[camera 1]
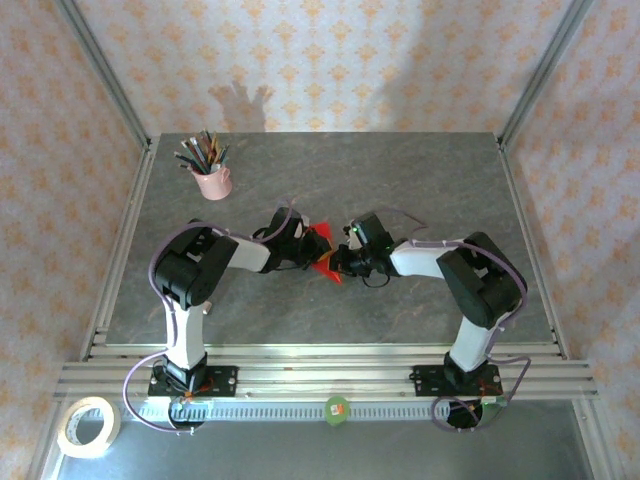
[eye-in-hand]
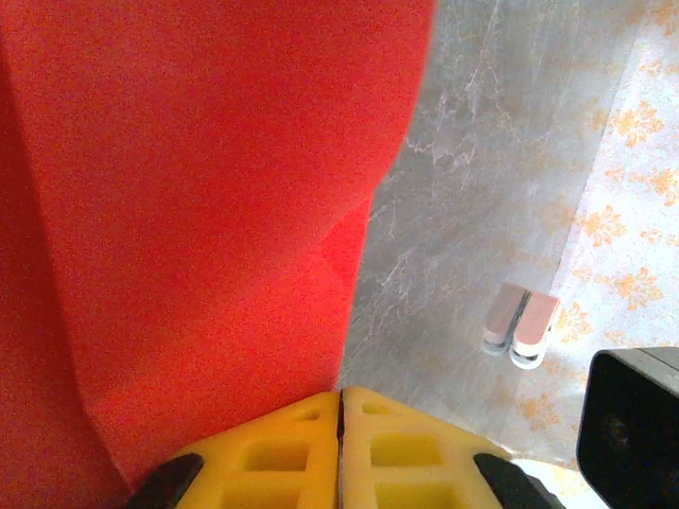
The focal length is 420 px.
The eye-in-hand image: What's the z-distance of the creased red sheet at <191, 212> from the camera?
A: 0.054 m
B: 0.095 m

A

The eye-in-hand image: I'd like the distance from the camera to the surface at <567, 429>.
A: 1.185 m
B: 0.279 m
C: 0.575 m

C

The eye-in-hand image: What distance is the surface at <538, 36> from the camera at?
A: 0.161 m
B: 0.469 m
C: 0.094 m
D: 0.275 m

A

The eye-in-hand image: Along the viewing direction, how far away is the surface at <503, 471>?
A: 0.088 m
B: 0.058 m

B

